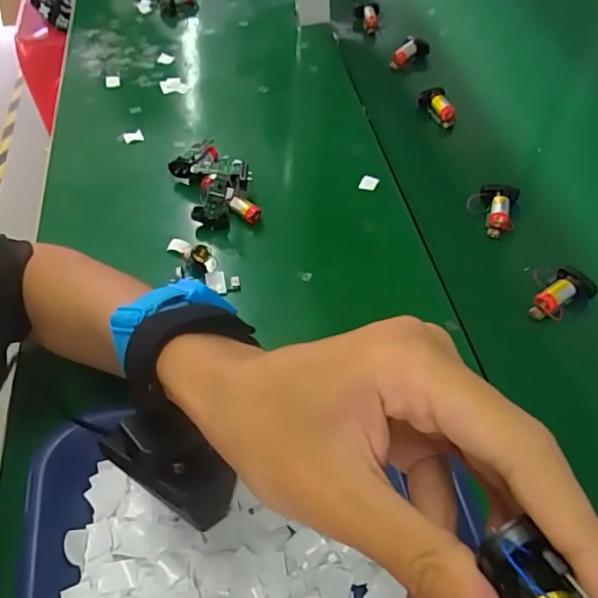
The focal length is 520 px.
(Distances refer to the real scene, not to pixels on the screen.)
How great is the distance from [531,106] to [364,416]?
2.738ft

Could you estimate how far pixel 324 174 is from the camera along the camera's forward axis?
525 millimetres

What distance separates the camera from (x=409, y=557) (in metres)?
0.135

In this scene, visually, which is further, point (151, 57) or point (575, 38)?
point (575, 38)

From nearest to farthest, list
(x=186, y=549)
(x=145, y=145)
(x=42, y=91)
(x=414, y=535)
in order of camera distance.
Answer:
(x=414, y=535)
(x=186, y=549)
(x=145, y=145)
(x=42, y=91)

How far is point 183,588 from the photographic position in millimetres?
288

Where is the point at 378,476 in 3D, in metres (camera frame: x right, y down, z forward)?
(0.023, 0.052, 0.151)

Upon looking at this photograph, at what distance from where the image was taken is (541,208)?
93.9cm

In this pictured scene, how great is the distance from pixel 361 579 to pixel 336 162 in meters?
0.383

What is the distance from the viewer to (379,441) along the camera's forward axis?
15.3 centimetres

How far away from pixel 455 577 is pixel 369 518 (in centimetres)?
2.6

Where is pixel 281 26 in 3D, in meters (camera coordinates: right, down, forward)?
(-0.023, -0.367, 0.693)

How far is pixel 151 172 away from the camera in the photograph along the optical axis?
52.3cm

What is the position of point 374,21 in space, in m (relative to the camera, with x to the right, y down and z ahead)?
(0.102, -0.373, 0.692)

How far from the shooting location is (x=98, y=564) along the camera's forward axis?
0.294 m

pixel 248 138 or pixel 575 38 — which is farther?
pixel 575 38

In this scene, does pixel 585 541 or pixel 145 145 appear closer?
pixel 585 541

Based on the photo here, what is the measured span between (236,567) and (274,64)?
558 millimetres

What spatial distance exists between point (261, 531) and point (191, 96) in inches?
19.09

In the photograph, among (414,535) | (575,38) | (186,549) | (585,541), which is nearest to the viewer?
(585,541)

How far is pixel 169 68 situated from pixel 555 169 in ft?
2.142

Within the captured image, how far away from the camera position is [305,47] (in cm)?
65.9

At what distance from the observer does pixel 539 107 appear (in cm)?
82.1
